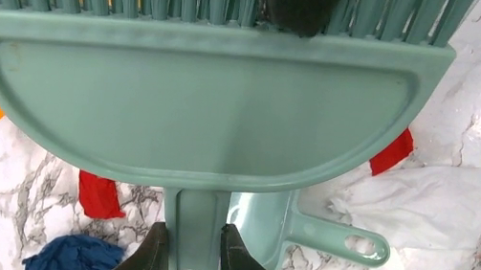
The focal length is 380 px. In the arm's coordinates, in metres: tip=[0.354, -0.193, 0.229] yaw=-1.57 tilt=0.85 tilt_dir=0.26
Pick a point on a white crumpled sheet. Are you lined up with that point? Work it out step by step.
White crumpled sheet: pixel (421, 206)
Spot straight below the gripper: (197, 233)
Gap right in the image ≈ 0.126 m
Gap up in the image ≈ -0.010 m (as if seen from straight overhead; perspective puts the point's pixel above the landing spot)
Image right, in the arm's axes = (cos(yaw), sin(yaw)) = (cos(-1.57), sin(-1.57)) = (0.001, -1.000)
Image up, in the arm's axes = (-sin(yaw), cos(yaw)) = (1.000, 0.001)
Move = gap right × image right + gap up × image up = 0.126 × (0.001, -1.000) + (-0.010) × (1.000, 0.001) = (-0.010, -0.126) m
Target = tip + move = (0.354, -0.193) + (-0.010, -0.126) = (0.344, -0.319) m
Distance to move = √((-0.010)² + (-0.126)²) = 0.126 m
Lined up (within 0.02 m)? 0.126 ≥ 0.02, so no
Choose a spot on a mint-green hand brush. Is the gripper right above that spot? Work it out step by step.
Mint-green hand brush: pixel (193, 115)
Spot straight below the gripper: (197, 233)
Gap right in the image ≈ 0.014 m
Gap up in the image ≈ 0.041 m
Image right, in the arm's axes = (cos(yaw), sin(yaw)) = (cos(-1.57), sin(-1.57)) = (0.001, -1.000)
Image up, in the arm's axes = (-sin(yaw), cos(yaw)) = (1.000, 0.001)
Move = gap right × image right + gap up × image up = 0.014 × (0.001, -1.000) + 0.041 × (1.000, 0.001) = (0.041, -0.014) m
Target = tip + move = (0.354, -0.193) + (0.041, -0.014) = (0.395, -0.207) m
Distance to move = √(0.041² + (-0.014)²) = 0.043 m
Lined up (within 0.02 m)? 0.043 ≥ 0.02, so no
